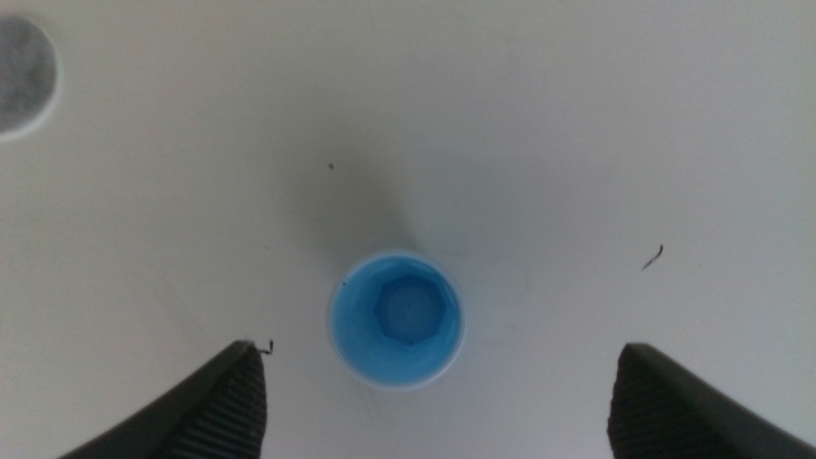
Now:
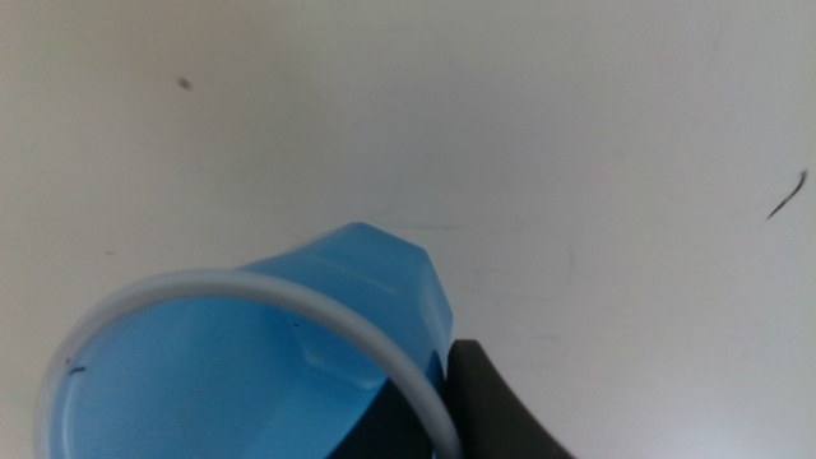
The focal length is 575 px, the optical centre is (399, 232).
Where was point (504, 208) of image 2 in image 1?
[490, 246]
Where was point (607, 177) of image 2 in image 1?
[549, 235]
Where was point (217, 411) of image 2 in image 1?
[330, 300]
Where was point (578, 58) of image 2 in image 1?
[535, 169]
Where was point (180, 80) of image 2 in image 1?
[326, 158]
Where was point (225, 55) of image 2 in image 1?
[351, 148]
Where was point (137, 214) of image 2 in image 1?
[287, 226]
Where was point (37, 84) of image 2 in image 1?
[253, 152]
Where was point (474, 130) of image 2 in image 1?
[477, 201]
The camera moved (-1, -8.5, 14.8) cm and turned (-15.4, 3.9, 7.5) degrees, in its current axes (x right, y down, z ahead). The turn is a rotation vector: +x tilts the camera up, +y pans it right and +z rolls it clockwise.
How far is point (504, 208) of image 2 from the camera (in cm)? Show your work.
In image 1: (490, 246)
Lens distortion: small
Without the rotation = (490, 246) rotated by (15.4, -3.9, -7.5) degrees = (443, 80)
Shift in y = 80 - 208 = -128 px
Pixels from centre = 80 - 232 = -152 px
Depth = (focal length * move down - pixels from centre * move ahead) / shift = (575 * (-8.5) - (-152) * 14.8) / (-128) = (-4887.5 - (-2249.6)) / (-128) = -2637.9 / (-128) = 20.6 cm
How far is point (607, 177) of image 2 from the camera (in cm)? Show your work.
In image 1: (549, 235)
Lens distortion: small
Without the rotation = (549, 235) rotated by (15.4, -3.9, -7.5) degrees = (502, 60)
Shift in y = 60 - 177 = -117 px
Pixels from centre = 60 - 232 = -172 px
Depth = (focal length * move down - pixels from centre * move ahead) / shift = (575 * (-8.5) - (-172) * 14.8) / (-117) = (-4887.5 - (-2545.6)) / (-117) = -2341.9 / (-117) = 20.0 cm
